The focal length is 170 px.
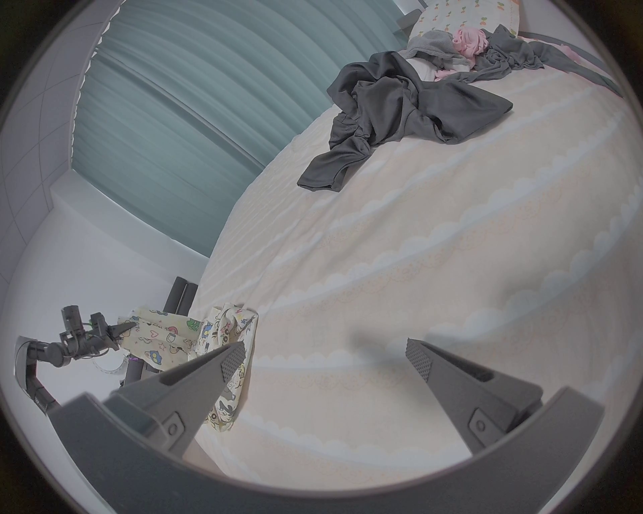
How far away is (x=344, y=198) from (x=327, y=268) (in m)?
0.108

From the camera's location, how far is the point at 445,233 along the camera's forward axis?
4.79 inches

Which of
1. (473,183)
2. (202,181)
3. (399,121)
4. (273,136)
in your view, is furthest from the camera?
(202,181)

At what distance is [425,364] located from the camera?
0.067 m

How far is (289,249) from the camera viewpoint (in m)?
0.279

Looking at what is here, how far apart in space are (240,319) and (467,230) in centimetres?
30.3

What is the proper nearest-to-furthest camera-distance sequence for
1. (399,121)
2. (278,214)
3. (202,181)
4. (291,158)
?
(399,121)
(278,214)
(291,158)
(202,181)

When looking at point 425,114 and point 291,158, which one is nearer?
point 425,114

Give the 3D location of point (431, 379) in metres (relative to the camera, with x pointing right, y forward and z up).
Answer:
(0.050, 0.060, -0.055)

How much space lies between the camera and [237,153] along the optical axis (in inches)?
49.66

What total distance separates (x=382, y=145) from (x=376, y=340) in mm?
282

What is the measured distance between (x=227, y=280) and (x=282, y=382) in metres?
0.381

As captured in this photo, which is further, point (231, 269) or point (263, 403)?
point (231, 269)

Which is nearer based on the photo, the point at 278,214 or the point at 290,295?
the point at 290,295

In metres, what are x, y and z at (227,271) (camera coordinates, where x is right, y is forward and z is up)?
(-0.299, 0.510, -0.044)

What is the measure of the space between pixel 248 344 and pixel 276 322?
63 millimetres

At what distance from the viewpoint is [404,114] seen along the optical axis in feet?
0.572

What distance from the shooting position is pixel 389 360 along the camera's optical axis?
0.356ft

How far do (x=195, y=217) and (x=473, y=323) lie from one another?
7.692ft

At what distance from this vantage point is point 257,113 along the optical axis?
103.5cm

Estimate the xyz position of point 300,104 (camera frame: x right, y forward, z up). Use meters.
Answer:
(-0.148, 1.010, 1.131)

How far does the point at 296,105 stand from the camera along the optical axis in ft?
3.326

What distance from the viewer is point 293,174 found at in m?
0.503
